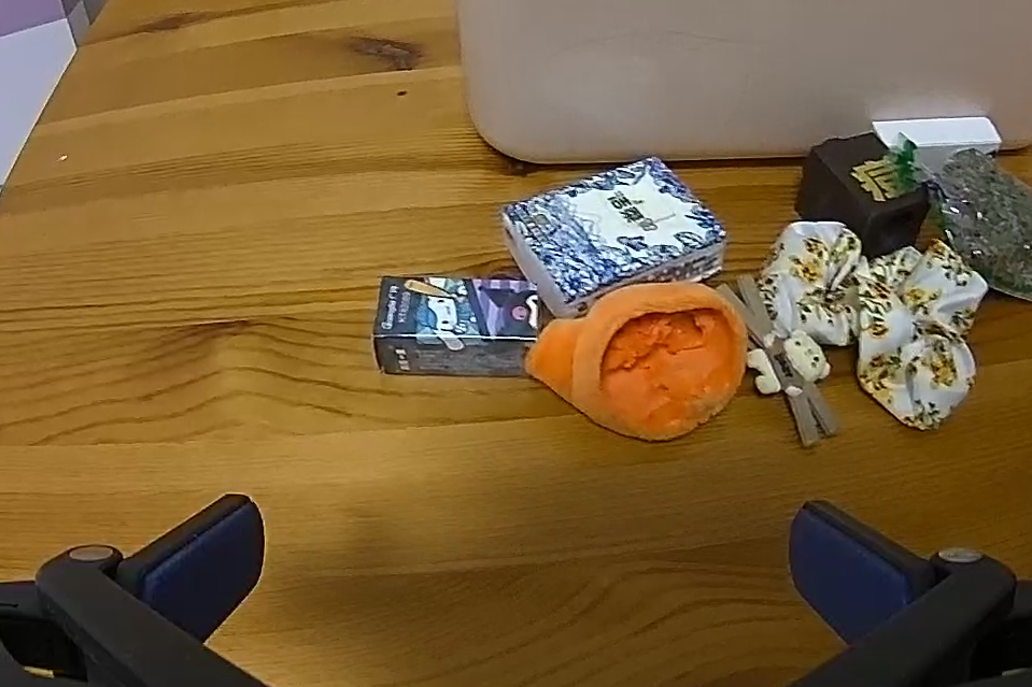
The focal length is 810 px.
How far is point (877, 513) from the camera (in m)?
0.217
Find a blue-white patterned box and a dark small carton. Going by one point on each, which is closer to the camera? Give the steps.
Blue-white patterned box: at (612, 232), depth ≈ 25.8 cm
Dark small carton: at (452, 325), depth ≈ 23.4 cm
Compare the depths: 23.4 < 25.8
Closer to the camera: dark small carton
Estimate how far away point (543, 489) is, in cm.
22.5
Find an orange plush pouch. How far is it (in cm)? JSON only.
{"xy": [653, 363], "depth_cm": 23.7}
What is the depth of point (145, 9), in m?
0.418
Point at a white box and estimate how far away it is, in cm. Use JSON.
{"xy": [938, 136], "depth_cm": 28.1}
